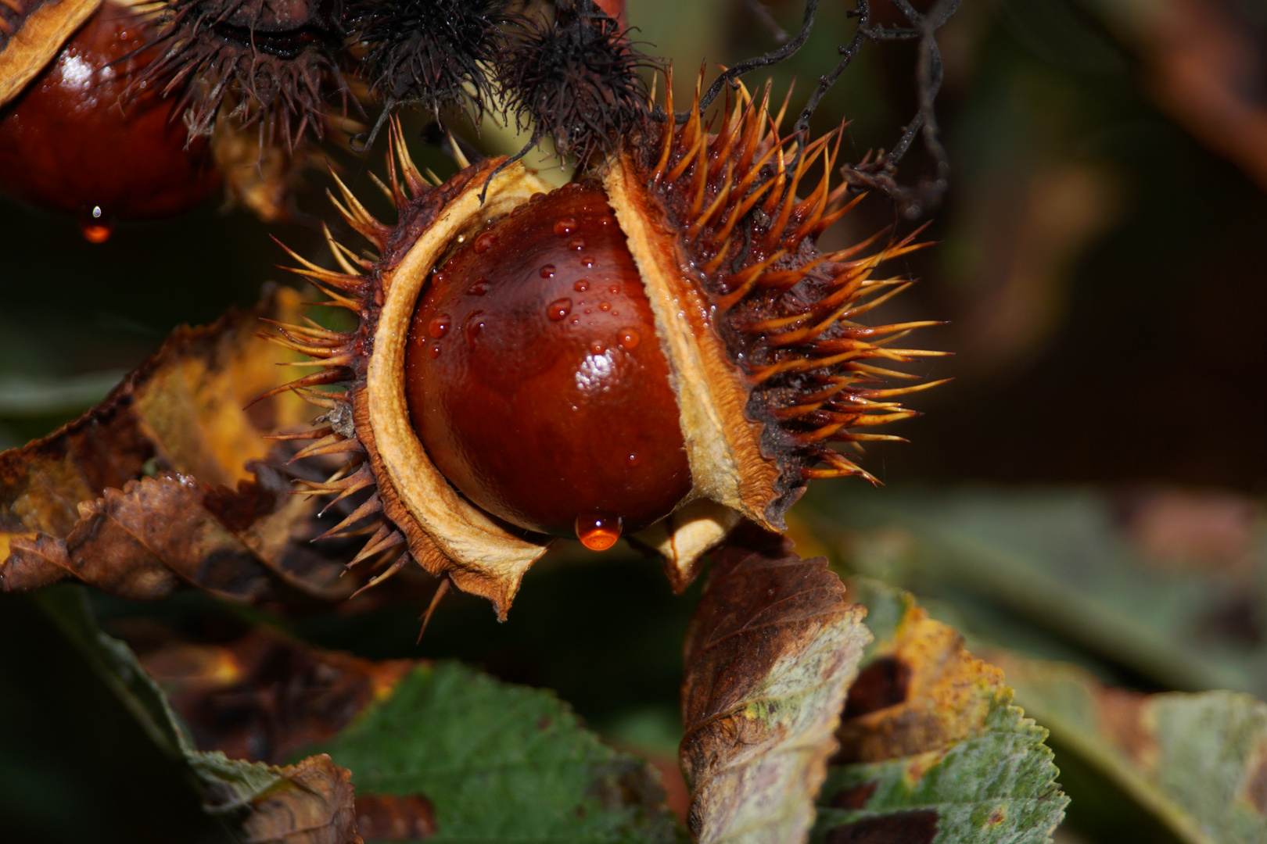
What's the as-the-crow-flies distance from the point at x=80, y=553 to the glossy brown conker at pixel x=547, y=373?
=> 5.1 cm
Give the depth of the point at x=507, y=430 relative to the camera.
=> 13.2 cm
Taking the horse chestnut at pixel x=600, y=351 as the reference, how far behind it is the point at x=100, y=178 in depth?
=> 2.1 cm
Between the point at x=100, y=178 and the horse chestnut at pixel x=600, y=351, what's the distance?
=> 5.9 cm
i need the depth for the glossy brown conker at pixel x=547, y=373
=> 13.0 cm
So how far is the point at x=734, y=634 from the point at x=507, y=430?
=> 3.1 cm
